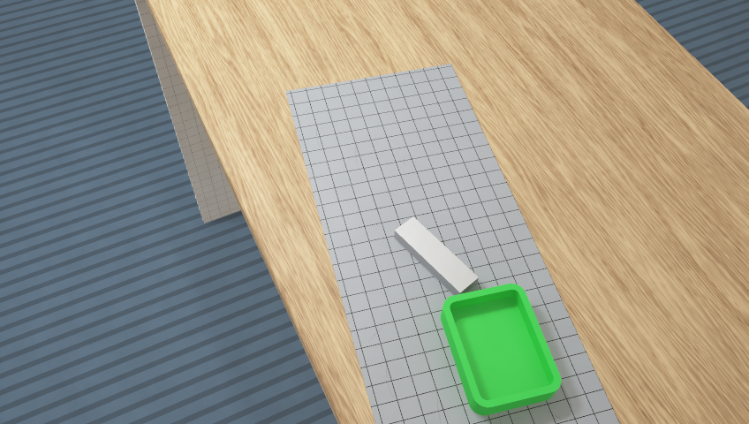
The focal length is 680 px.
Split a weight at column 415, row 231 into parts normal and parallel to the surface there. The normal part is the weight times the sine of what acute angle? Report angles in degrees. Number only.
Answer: 90
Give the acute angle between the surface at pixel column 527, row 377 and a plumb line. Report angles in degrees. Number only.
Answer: 90
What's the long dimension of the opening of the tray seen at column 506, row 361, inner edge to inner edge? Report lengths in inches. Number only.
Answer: 4.5
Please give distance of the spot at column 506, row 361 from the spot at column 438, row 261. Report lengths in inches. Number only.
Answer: 5.3
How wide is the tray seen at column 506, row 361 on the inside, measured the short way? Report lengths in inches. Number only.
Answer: 3.2
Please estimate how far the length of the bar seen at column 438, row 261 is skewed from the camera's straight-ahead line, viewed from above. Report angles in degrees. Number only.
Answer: 45
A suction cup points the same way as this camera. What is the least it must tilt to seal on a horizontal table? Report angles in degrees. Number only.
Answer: 34
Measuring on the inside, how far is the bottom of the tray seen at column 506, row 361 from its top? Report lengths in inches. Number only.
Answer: 0.7
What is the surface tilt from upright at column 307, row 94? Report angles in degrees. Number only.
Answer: 90
